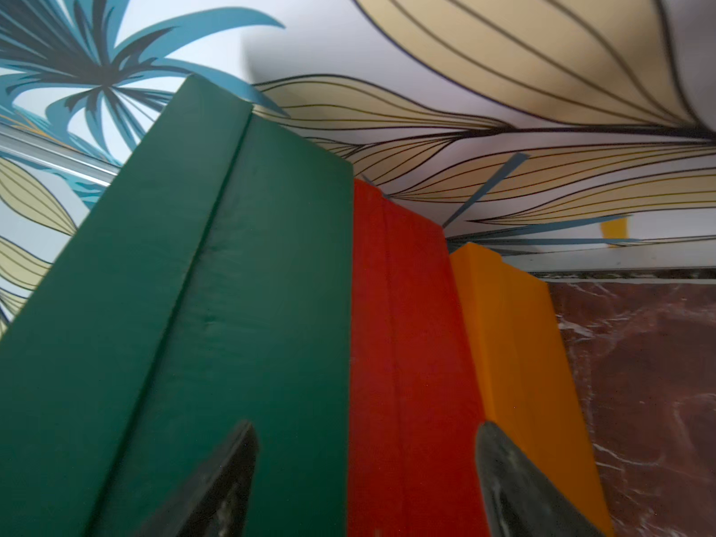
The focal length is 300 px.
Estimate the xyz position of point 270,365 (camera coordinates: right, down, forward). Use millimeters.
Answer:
(-39, 41, 138)

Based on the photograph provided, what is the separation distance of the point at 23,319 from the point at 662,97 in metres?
0.28

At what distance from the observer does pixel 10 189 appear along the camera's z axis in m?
0.50

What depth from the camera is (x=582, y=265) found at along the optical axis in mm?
303

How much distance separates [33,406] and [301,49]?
0.20 metres

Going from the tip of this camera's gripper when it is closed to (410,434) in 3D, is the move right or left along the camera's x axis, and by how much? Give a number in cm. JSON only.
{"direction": "right", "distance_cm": 2.7}

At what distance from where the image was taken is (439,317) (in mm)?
229

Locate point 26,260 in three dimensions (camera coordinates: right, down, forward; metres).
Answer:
(-0.543, -0.012, 0.501)

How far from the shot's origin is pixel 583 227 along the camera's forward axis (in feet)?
0.90

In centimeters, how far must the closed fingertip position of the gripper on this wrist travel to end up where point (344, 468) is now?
5.4

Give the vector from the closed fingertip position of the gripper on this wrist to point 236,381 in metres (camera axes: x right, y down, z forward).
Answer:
(-0.053, -0.005, 0.033)

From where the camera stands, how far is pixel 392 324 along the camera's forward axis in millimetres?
198

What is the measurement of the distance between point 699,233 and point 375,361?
26.9 cm

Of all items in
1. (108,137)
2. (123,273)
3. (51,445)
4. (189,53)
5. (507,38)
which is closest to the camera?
(51,445)

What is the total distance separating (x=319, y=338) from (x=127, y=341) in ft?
0.26

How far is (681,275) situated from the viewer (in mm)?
238

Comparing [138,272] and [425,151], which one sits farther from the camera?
[425,151]

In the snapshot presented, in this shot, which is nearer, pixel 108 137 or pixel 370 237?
pixel 370 237

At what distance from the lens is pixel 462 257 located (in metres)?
0.27

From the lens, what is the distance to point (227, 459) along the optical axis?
7.9 centimetres

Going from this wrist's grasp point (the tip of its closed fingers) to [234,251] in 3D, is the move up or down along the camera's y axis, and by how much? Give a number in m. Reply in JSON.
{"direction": "up", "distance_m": 0.057}

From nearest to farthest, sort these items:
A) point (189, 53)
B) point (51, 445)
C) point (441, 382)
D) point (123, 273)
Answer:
point (51, 445)
point (123, 273)
point (441, 382)
point (189, 53)

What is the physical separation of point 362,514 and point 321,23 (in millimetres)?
236

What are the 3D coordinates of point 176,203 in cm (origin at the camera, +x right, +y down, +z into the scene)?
(-8.6, -2.9, 14.4)

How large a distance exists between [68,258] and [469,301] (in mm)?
240

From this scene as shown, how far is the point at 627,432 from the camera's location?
0.23 meters

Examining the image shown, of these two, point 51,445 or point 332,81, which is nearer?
point 51,445
